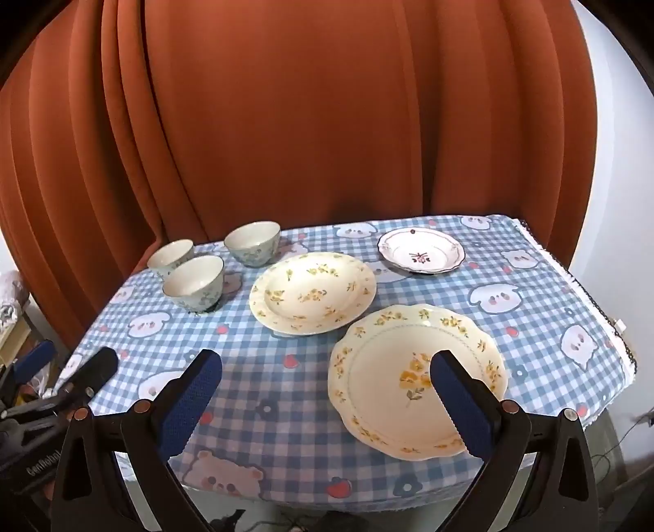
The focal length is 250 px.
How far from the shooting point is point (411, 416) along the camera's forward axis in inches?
9.45

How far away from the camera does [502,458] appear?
42 mm

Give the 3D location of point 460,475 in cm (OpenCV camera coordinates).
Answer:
(14.1, 20.2, 17.4)

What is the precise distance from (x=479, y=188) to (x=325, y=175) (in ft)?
1.423

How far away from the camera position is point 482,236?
54.7cm

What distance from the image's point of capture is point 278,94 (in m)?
0.434

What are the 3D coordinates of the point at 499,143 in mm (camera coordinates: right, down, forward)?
(472, -371, 486)

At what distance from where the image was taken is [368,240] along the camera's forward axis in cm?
58.2

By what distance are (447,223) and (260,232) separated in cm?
47.5

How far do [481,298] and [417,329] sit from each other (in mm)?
154

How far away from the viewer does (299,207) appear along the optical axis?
24.58 inches

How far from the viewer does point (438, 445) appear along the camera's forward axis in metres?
0.198

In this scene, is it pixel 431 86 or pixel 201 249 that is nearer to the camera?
pixel 431 86

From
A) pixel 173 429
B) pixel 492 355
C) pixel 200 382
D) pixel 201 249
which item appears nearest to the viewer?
pixel 173 429

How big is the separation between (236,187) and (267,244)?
221 millimetres

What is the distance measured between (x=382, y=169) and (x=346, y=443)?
558 millimetres

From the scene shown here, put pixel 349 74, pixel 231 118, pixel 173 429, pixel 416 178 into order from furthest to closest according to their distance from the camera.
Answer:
pixel 416 178 → pixel 231 118 → pixel 349 74 → pixel 173 429

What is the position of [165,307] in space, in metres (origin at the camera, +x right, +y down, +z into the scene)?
(-0.341, 0.058, 0.458)

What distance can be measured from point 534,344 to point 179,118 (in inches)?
33.54

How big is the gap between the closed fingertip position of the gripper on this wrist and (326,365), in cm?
20.6

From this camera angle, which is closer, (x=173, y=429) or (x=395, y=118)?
(x=173, y=429)

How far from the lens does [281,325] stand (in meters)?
0.343

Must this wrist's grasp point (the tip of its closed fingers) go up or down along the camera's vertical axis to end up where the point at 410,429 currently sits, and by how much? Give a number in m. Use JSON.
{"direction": "down", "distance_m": 0.124}

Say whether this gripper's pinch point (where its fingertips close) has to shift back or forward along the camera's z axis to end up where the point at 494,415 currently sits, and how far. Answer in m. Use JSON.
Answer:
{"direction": "back", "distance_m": 0.070}

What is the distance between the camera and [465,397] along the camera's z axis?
2.89 inches

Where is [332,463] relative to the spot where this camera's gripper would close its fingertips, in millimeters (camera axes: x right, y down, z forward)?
(7, 155, 84)

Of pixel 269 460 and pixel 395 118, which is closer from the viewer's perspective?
pixel 269 460
